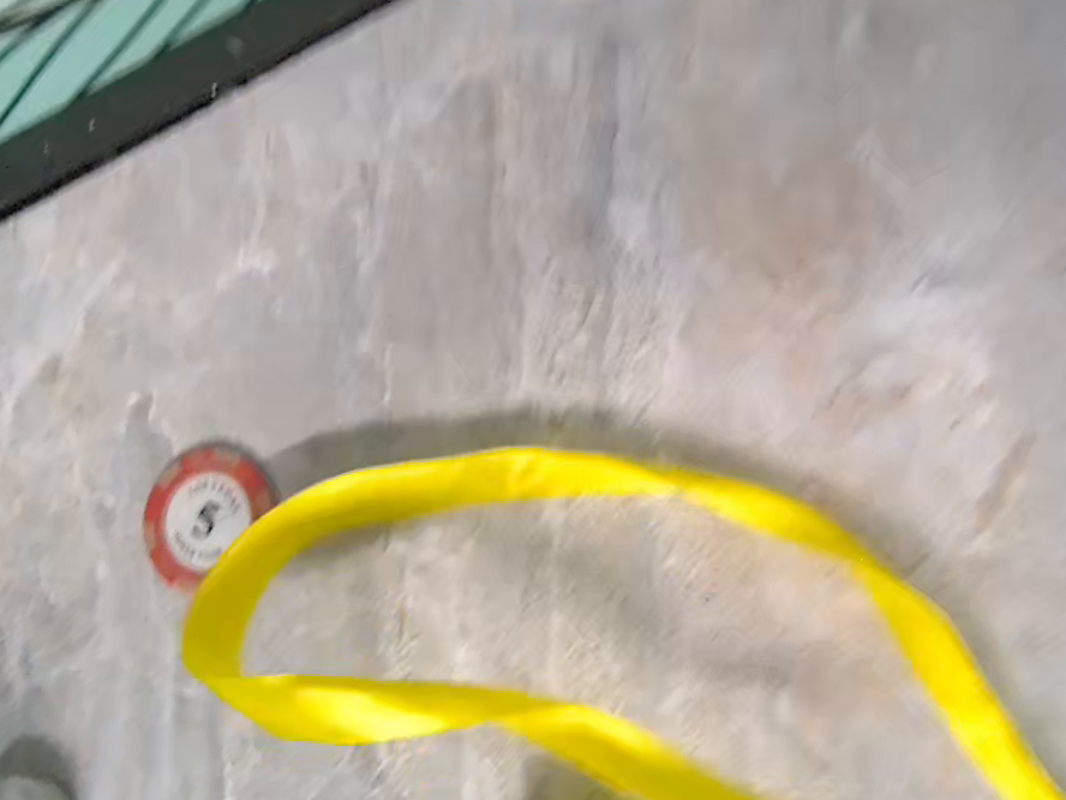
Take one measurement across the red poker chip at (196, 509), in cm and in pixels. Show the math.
True span ≈ 4.1 cm
Edges: (150, 557), (251, 454)
Apparent span = √((251 − 150)² + (557 − 454)²) = 144 px
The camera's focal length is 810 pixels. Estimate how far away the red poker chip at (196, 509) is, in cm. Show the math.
Distance = focal length × true span / apparent span = 810 × 4.1 / 144 = 23.1 cm
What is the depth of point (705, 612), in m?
0.23
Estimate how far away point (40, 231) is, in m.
0.26
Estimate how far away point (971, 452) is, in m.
0.23
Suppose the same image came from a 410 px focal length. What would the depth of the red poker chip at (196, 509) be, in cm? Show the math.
Distance = focal length × true span / apparent span = 410 × 4.1 / 144 = 11.7 cm
